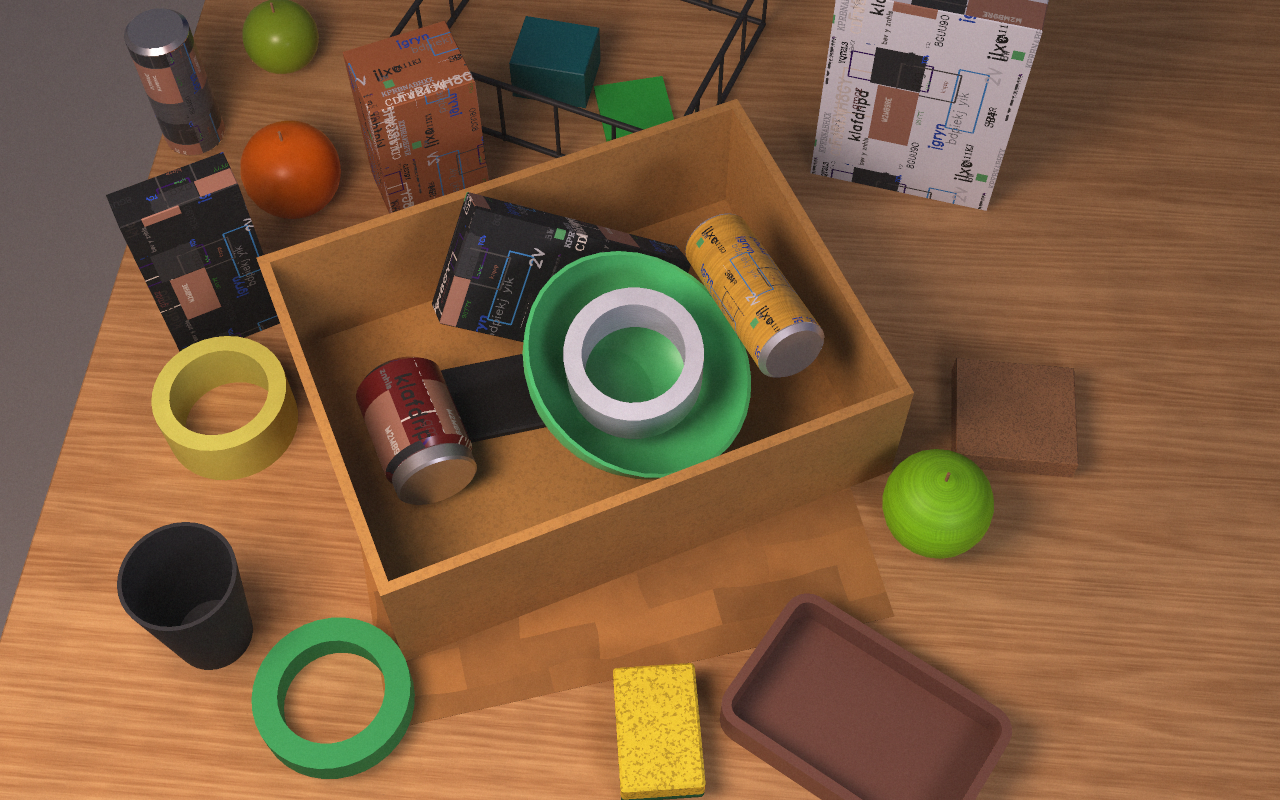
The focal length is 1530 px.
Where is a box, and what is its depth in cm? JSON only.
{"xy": [197, 251], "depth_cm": 115.3}
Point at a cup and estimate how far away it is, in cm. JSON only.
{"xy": [186, 591], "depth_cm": 111.9}
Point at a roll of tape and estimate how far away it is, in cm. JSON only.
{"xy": [626, 315], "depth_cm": 114.7}
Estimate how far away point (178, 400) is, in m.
1.201
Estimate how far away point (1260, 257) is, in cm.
130.1
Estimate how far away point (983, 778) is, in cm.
104.3
